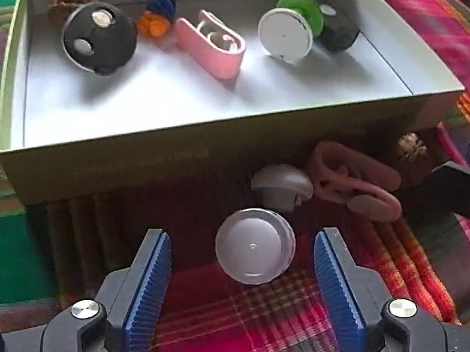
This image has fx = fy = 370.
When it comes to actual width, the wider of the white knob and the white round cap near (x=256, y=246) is the white round cap.
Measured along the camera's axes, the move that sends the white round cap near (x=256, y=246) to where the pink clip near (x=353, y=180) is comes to 4.4 centimetres right, 1.9 centimetres up and 3.2 centimetres forward.
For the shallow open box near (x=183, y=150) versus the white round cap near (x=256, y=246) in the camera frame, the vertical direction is up.
